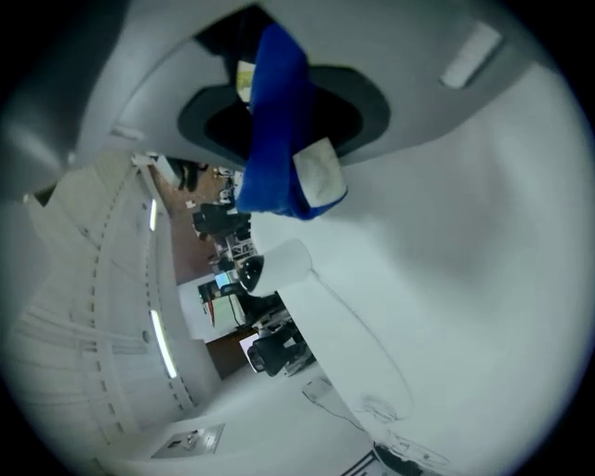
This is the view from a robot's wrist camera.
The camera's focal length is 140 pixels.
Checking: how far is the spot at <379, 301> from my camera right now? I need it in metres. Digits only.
0.128
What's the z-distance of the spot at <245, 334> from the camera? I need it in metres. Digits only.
4.432
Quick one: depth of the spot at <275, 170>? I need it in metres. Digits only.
0.075
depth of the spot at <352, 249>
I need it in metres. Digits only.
0.145
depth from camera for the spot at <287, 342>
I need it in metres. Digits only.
1.609
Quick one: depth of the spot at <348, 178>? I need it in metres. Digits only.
0.121
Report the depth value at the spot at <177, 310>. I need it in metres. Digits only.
2.647
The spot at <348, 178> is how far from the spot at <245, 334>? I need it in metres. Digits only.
5.810
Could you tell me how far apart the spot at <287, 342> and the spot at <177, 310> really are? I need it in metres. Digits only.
2.961
